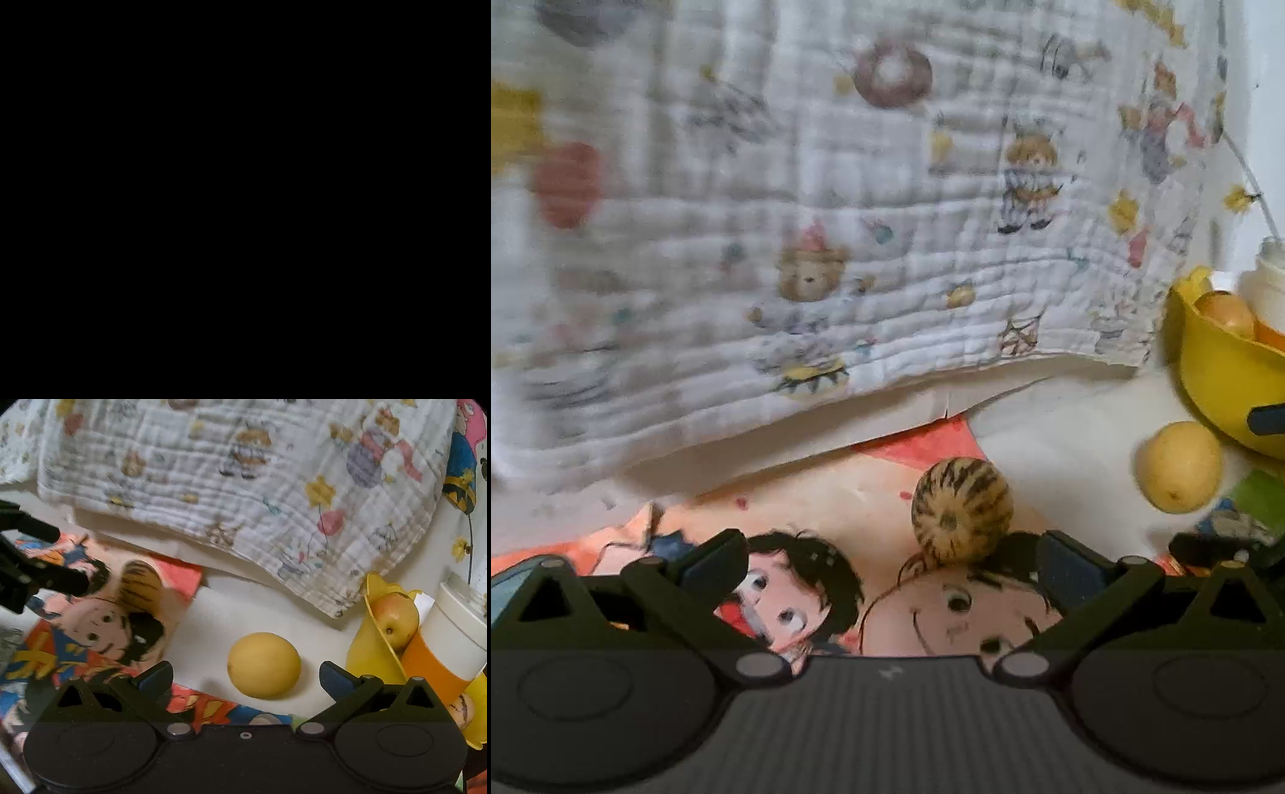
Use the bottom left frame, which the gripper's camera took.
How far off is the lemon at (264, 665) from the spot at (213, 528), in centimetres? 14.2
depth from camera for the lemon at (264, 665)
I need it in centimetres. 16.7
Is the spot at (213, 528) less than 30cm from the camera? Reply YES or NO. YES.
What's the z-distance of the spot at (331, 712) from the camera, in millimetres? 63
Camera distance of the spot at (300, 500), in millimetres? 186
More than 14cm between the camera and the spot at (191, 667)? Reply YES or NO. YES.
